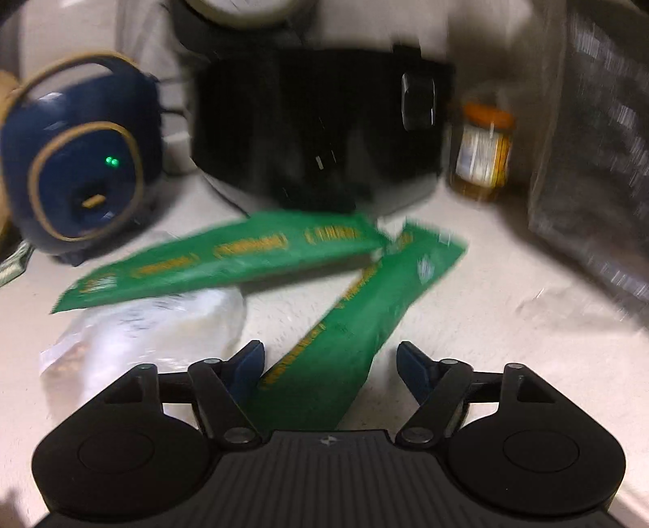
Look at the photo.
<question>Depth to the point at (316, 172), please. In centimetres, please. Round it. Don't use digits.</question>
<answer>twenty-three centimetres</answer>
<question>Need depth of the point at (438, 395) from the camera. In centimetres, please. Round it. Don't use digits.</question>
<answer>seven centimetres</answer>
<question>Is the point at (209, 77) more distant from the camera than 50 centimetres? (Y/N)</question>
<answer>N</answer>
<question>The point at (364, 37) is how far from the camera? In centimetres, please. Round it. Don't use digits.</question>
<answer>forty-one centimetres</answer>
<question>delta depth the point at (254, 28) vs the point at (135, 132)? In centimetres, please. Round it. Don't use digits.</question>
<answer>eleven centimetres</answer>
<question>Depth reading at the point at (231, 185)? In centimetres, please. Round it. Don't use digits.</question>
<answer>twenty-nine centimetres</answer>
